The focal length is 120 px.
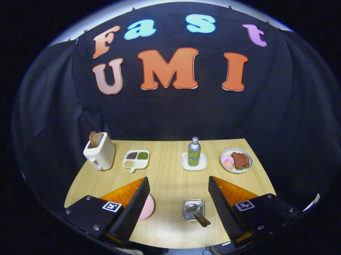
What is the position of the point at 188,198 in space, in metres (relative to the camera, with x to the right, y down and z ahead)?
(0.072, 0.349, 0.403)

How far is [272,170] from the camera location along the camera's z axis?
25.67 inches

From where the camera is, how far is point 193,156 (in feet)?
1.691

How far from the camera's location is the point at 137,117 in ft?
2.730

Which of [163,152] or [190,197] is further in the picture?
[163,152]

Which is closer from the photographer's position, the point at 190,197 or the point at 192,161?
the point at 190,197

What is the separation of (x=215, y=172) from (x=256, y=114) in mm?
558

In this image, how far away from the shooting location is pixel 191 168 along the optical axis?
55.7cm

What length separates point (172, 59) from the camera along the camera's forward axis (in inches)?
21.91

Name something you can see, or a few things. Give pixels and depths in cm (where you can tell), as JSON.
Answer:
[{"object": "pink plate", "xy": [147, 207], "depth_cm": 36.9}, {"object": "toaster", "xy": [100, 151], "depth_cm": 50.7}, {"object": "bottle", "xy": [194, 151], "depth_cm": 49.9}, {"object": "wooden table", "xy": [169, 177], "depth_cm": 52.5}, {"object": "wire cutlery holder", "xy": [193, 209]}]

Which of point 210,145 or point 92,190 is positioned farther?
point 210,145

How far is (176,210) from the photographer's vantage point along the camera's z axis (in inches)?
13.95

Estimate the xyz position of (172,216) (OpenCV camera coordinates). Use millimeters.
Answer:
(-3, 403, 329)

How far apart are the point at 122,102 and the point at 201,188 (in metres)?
0.786

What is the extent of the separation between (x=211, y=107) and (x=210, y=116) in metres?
0.079

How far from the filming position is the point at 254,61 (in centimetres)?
45.3

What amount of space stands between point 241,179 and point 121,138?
990 mm

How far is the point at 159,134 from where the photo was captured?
0.887 meters
